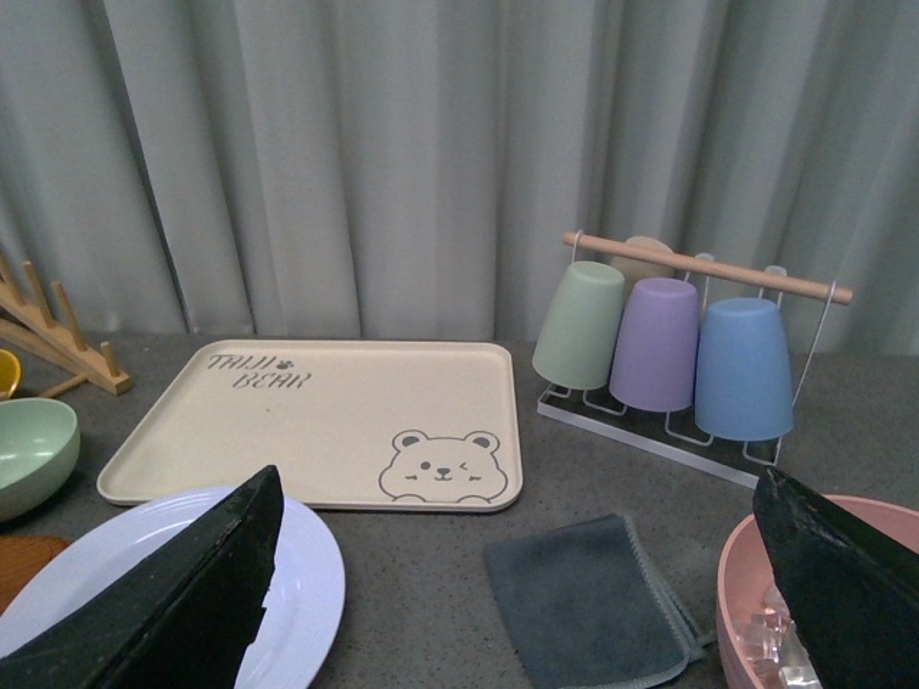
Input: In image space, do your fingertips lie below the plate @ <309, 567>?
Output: No
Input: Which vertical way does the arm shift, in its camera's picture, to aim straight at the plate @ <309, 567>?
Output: Down
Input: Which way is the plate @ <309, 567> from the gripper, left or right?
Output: Left
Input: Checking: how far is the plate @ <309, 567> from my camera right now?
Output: 16.1 inches
